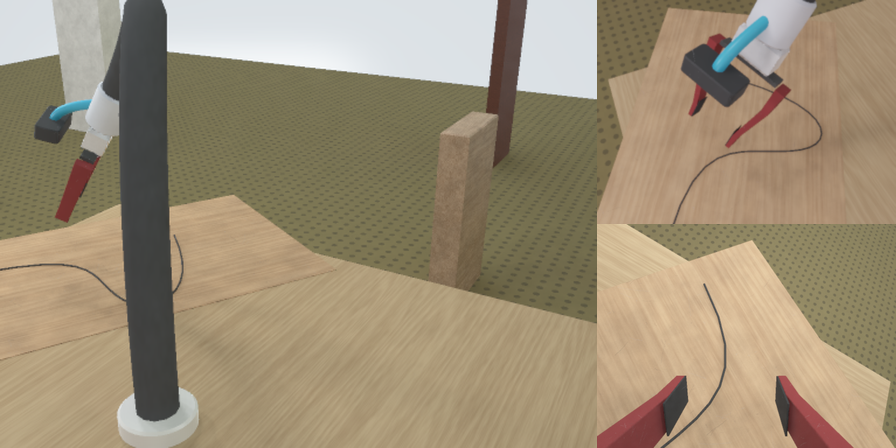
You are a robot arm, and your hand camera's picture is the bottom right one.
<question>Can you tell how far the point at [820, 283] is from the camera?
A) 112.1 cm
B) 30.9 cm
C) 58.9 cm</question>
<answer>A</answer>
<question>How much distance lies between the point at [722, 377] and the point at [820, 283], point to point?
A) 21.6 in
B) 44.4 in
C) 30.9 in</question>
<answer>B</answer>
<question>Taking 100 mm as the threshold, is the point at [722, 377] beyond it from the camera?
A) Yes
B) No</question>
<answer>A</answer>
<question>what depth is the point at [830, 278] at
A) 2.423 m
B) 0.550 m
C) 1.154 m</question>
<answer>C</answer>
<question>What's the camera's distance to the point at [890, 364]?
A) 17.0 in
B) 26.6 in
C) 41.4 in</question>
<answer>C</answer>
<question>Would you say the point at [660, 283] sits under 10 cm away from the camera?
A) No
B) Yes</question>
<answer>A</answer>
